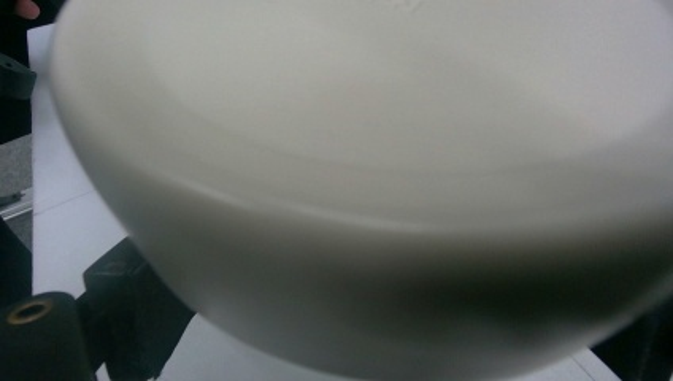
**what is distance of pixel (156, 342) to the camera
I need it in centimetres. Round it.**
7cm

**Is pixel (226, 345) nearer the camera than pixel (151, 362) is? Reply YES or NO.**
NO

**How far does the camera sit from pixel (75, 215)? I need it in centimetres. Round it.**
20cm

